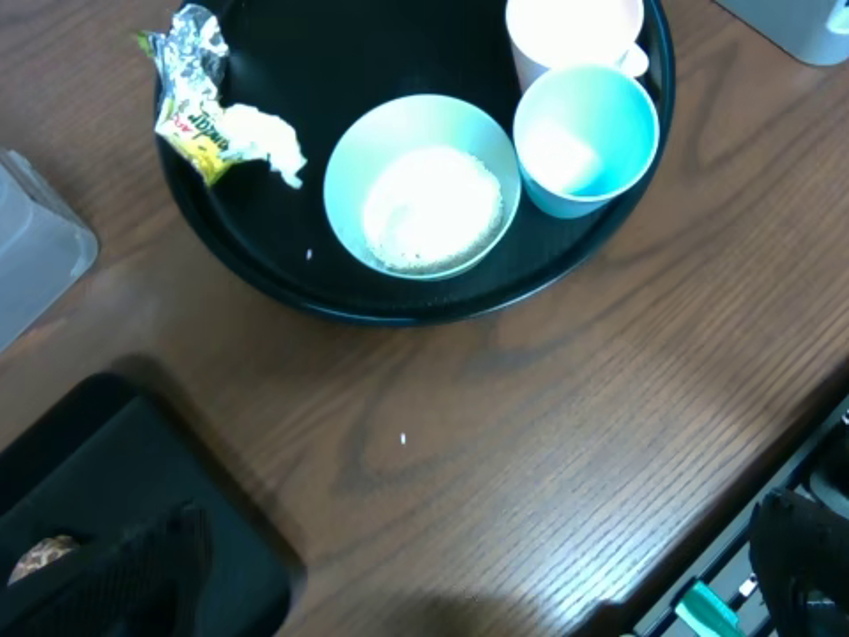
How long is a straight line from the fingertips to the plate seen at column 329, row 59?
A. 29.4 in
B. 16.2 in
B
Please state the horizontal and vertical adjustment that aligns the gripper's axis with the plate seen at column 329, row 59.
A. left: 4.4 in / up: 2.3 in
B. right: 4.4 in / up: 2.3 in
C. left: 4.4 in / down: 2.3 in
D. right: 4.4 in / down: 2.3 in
A
